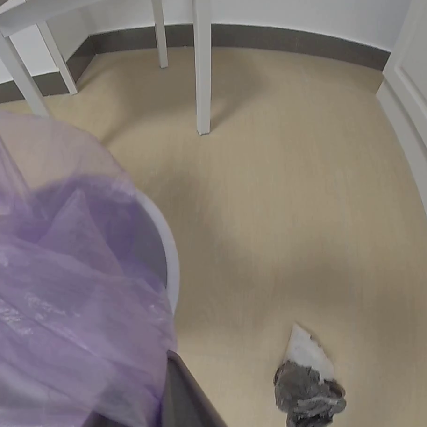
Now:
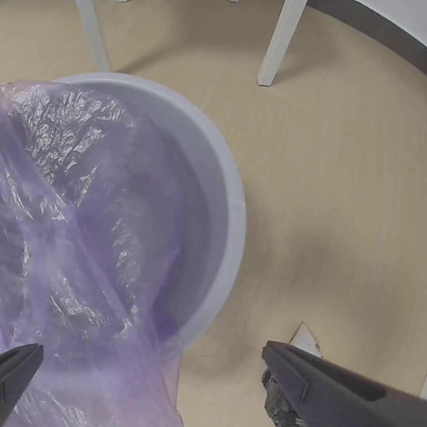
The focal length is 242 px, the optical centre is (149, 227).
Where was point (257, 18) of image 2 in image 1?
[187, 75]
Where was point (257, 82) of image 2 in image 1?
[198, 132]
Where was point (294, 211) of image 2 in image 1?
[257, 230]
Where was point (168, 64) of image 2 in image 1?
[122, 140]
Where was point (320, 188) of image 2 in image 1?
[275, 203]
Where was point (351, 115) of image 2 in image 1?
[287, 130]
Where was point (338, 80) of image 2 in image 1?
[268, 104]
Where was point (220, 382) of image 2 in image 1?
[236, 397]
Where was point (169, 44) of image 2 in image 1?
[119, 122]
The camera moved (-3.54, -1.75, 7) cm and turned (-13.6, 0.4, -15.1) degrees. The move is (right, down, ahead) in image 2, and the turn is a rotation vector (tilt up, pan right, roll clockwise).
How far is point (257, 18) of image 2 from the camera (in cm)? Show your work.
Same point in image 1: (187, 75)
Lens distortion: too large to triangulate
Depth by eye ~ 50.2 cm
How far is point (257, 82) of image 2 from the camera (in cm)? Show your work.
Same point in image 1: (198, 132)
Lens distortion: too large to triangulate
Depth by eye ~ 44.3 cm
